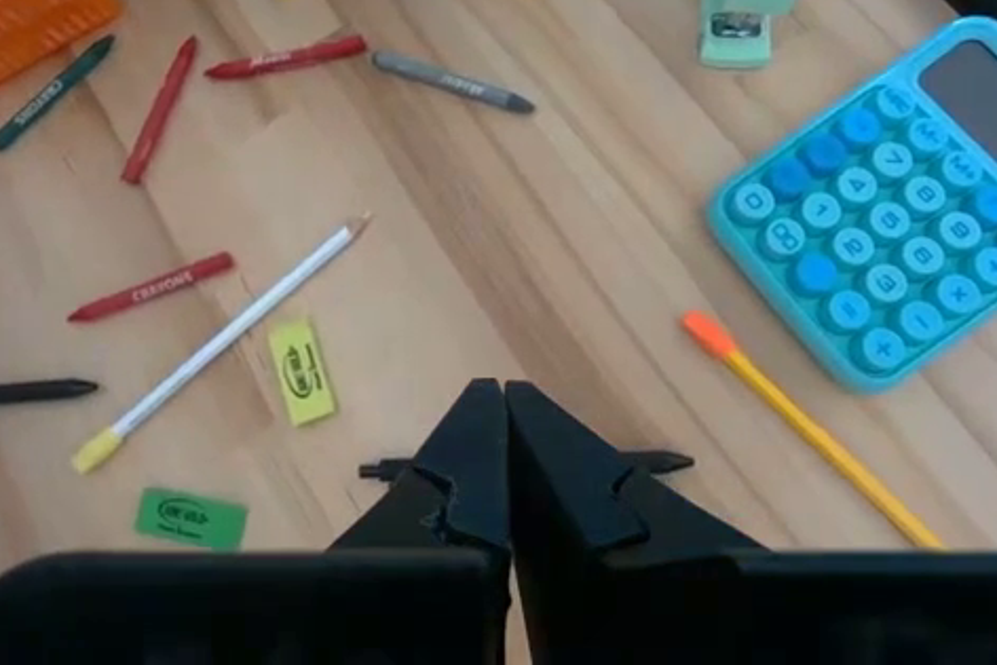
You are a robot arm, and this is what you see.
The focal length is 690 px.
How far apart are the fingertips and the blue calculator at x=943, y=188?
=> 277 mm
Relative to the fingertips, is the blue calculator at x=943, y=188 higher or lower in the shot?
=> Higher
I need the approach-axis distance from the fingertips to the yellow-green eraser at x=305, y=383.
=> 188 mm
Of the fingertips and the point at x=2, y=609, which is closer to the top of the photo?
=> The fingertips
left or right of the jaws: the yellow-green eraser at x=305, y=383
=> Left
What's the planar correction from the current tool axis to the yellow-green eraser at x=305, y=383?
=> Left: 74 mm, down: 97 mm
